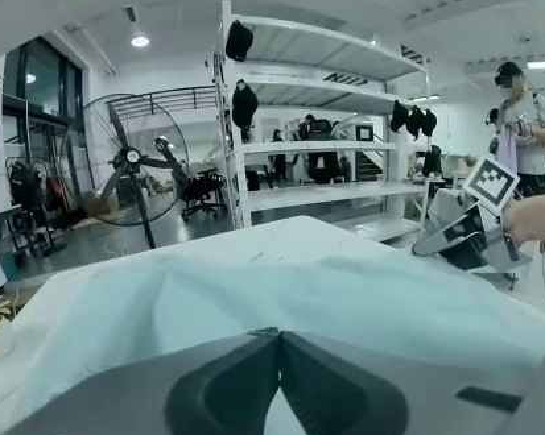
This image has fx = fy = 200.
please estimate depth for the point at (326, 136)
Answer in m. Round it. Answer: Roughly 2.48 m.
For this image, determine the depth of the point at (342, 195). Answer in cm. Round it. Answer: Roughly 146 cm.
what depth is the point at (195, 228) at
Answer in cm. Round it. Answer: Roughly 222 cm.
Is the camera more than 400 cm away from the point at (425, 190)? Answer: No.
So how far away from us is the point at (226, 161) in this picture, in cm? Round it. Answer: Roughly 168 cm.
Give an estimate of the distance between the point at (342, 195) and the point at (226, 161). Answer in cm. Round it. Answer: Roughly 100 cm.
